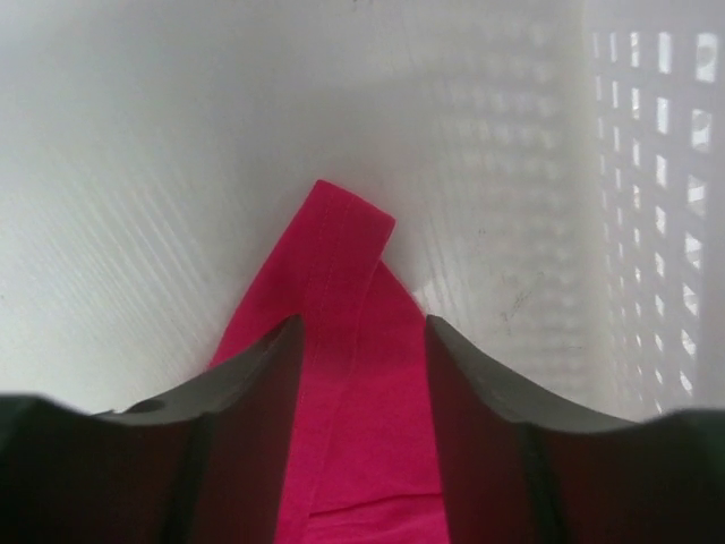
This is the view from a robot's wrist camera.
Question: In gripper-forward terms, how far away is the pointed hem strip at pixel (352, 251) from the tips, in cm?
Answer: 2.3

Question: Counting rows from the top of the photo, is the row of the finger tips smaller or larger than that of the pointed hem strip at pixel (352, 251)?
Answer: larger

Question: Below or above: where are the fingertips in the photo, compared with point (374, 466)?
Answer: above

